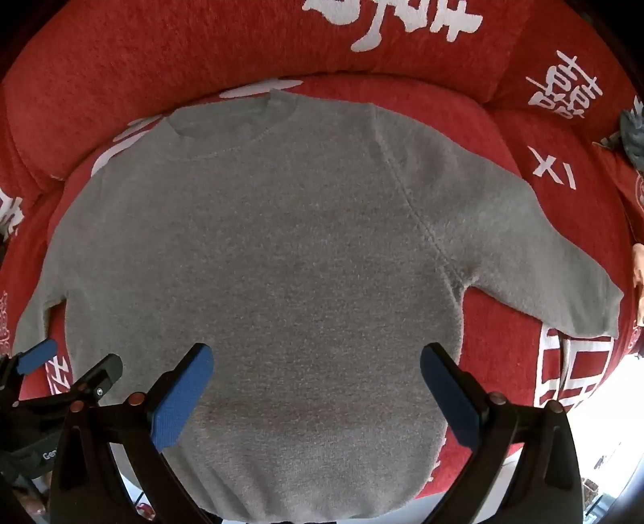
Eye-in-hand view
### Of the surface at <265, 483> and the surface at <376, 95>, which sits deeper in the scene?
I'd go with the surface at <376, 95>.

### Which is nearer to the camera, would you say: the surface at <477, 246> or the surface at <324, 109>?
That would be the surface at <477, 246>.

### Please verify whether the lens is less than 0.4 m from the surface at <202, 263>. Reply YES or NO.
YES

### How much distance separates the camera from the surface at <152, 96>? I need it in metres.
It's about 0.195 m away.

